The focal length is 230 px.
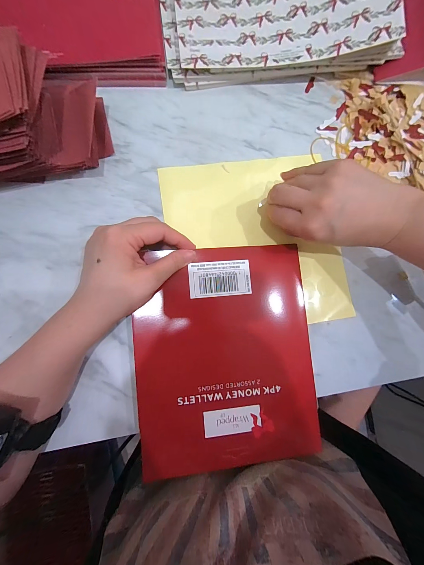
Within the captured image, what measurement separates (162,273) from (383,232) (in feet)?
0.681

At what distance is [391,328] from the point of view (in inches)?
11.37

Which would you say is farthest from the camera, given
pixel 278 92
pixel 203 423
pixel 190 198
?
pixel 278 92

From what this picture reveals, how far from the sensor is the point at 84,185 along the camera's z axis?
0.907ft

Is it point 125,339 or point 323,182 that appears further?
point 125,339

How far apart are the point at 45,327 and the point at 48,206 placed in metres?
0.145

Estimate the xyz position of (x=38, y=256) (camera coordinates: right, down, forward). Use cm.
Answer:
(-19.5, -3.0, 25.9)

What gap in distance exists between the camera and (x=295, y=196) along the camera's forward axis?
220 millimetres

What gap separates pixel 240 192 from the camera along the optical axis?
0.290m

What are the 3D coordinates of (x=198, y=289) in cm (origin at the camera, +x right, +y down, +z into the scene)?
(-1.5, 0.7, 25.8)

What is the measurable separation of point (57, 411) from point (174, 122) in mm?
348

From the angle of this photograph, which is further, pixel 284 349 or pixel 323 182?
pixel 284 349

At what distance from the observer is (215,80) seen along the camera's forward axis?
297mm

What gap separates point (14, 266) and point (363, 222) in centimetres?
36.2

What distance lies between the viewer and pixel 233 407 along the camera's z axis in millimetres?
251

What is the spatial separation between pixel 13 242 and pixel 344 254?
39.1 cm

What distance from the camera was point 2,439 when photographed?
16.3 cm

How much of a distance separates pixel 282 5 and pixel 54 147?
324 millimetres

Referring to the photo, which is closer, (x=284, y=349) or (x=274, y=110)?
(x=284, y=349)

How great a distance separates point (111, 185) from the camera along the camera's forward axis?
0.277m

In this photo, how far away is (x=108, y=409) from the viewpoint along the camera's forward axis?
24.9 centimetres

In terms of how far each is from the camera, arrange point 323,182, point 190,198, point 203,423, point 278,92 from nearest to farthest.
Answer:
point 323,182, point 203,423, point 190,198, point 278,92

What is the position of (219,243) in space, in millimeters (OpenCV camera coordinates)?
(9, -47, 283)
